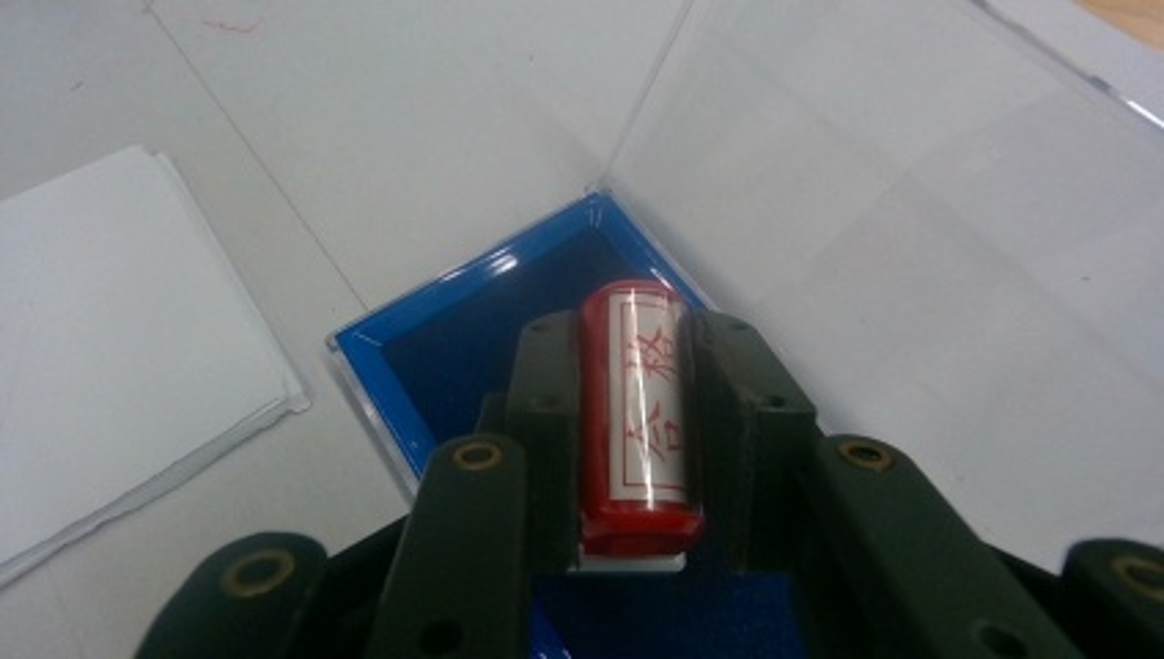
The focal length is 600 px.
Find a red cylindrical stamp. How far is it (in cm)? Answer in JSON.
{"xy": [641, 512], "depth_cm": 8.9}
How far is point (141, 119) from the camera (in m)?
0.20
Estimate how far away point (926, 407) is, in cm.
16.1
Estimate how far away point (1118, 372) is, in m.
0.17
